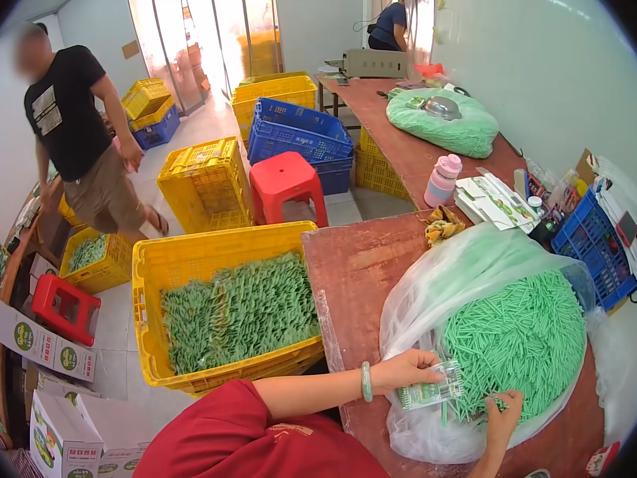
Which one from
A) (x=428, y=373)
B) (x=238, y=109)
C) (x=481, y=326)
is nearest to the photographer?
(x=428, y=373)

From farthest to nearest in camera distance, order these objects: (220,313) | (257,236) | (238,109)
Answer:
(238,109)
(257,236)
(220,313)

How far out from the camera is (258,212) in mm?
1352

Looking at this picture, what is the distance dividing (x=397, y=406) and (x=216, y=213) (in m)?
1.49

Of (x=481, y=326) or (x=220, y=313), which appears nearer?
(x=481, y=326)

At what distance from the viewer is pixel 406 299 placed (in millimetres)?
480

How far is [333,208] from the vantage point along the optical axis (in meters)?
1.64

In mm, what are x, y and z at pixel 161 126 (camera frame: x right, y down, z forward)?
(-1697, -1238, 2052)

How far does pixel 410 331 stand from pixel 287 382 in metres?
0.24

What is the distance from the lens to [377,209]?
146.4 centimetres

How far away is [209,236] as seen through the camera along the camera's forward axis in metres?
0.66

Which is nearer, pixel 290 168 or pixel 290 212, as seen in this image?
pixel 290 168

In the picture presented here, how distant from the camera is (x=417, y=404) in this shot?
30.7 centimetres

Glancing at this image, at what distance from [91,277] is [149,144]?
5.929ft

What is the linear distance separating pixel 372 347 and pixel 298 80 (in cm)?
191.3

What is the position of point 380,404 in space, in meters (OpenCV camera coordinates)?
(0.121, 0.316, 0.378)

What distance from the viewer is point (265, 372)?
627 millimetres

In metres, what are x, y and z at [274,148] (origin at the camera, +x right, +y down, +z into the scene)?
(-0.236, -0.494, 1.260)

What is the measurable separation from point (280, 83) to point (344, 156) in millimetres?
885

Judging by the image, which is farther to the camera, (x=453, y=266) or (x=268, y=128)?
(x=268, y=128)

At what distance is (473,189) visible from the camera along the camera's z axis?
0.65 metres

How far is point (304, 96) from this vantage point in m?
1.44

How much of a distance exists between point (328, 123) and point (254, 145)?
23.58 inches
